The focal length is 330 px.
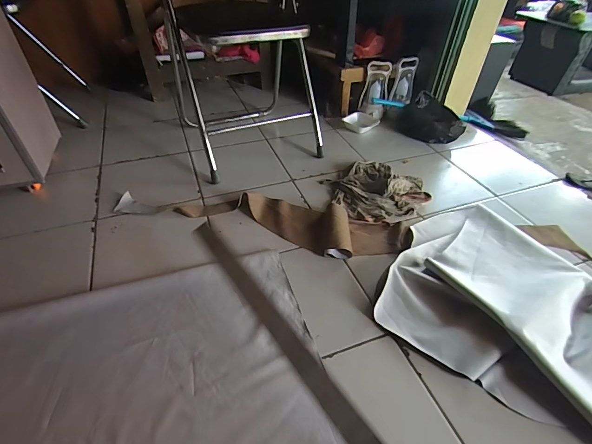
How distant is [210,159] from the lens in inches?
41.51

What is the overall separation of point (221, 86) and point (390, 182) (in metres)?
1.081

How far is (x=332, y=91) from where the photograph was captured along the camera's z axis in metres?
1.406

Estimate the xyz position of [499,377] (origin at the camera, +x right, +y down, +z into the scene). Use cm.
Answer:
(38.8, 29.7, 63.7)

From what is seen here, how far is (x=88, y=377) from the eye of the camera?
62.7 cm

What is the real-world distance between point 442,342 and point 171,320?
571 millimetres

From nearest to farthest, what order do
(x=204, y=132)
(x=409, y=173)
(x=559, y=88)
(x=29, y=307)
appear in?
(x=29, y=307) < (x=204, y=132) < (x=409, y=173) < (x=559, y=88)

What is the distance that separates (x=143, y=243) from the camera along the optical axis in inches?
34.25

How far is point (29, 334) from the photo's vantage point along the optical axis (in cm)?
67.1

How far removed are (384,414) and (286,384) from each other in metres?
0.178

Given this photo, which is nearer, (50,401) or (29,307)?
(50,401)

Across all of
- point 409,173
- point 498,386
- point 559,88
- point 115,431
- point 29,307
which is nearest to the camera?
point 115,431

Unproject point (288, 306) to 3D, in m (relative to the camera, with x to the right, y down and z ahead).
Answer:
(-0.017, 0.190, 0.751)

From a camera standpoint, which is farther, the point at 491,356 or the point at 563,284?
the point at 563,284

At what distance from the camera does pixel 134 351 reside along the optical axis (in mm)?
665

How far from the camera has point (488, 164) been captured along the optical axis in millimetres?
1277

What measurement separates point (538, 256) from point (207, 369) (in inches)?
32.50

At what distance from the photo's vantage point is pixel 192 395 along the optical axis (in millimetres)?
608

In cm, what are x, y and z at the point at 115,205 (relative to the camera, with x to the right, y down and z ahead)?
(-53.5, -5.0, 99.6)

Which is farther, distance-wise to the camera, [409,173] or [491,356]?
[409,173]

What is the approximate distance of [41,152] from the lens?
1003mm

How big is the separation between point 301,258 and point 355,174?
407 millimetres

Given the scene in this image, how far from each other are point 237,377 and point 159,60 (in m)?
1.328
